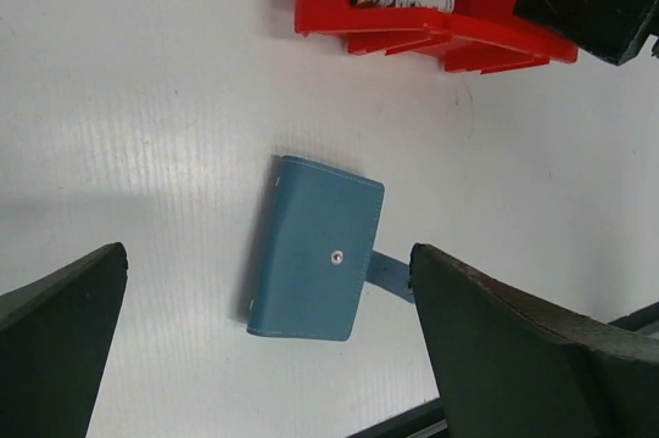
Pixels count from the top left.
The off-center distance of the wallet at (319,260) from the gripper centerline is 0.029m right.
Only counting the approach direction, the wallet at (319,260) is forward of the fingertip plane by 0.073m.
